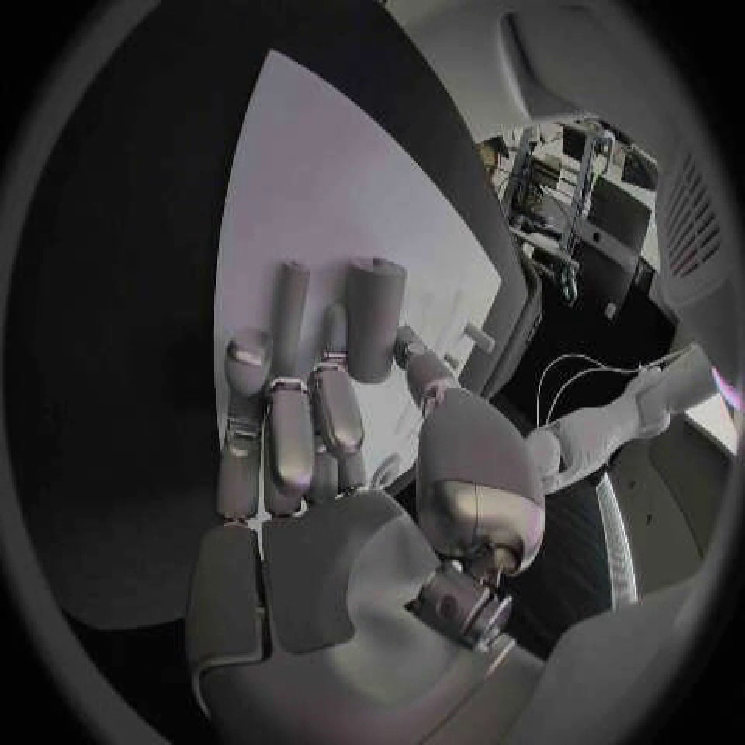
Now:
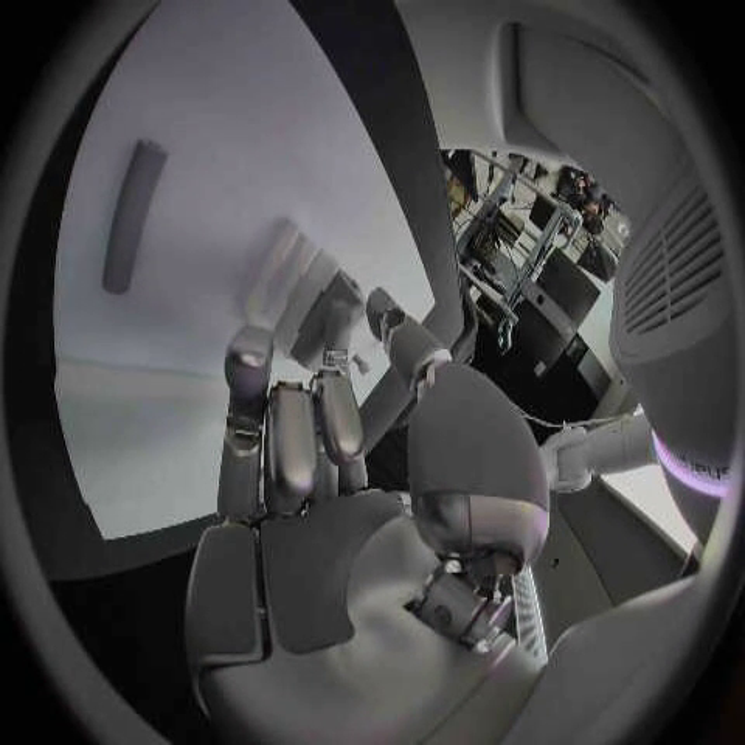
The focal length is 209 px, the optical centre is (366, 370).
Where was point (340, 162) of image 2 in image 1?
[421, 211]
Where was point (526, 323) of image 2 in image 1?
[588, 265]
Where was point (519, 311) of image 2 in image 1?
[577, 254]
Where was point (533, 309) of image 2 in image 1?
[591, 249]
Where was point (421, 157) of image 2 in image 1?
[472, 173]
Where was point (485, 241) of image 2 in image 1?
[527, 194]
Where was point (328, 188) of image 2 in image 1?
[416, 235]
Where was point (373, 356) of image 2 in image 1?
[458, 349]
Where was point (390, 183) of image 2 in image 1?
[456, 208]
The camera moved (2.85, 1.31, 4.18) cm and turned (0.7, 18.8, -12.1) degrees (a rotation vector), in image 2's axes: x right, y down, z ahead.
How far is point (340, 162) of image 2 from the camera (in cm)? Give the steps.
In image 1: (421, 211)
Lens distortion: too large to triangulate
Depth by eye ~ 9.8 cm
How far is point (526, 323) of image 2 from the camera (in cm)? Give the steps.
In image 1: (588, 265)
Lens distortion: too large to triangulate
Depth by eye ~ 99.5 cm
